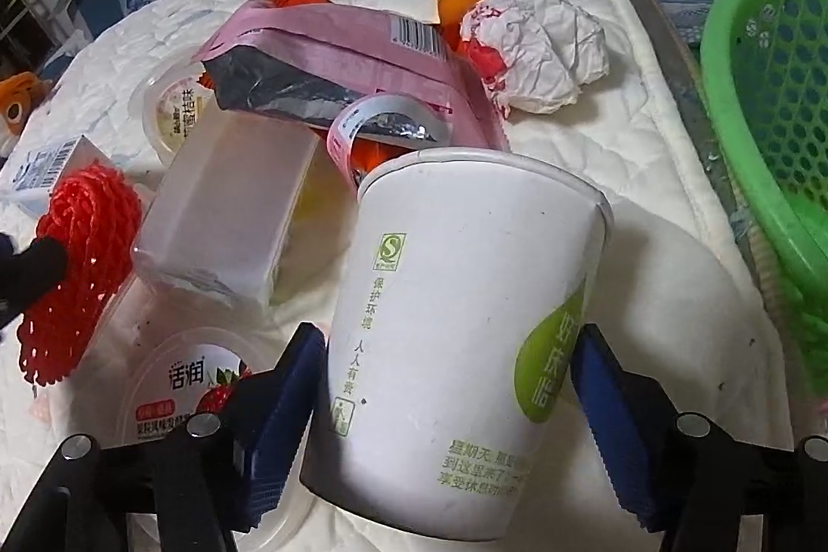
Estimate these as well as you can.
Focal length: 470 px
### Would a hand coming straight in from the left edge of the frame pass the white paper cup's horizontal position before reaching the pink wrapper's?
no

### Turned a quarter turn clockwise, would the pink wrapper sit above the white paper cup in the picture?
yes

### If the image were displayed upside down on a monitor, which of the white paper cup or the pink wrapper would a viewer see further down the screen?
the pink wrapper

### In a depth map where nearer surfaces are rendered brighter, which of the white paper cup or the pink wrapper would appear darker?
the pink wrapper

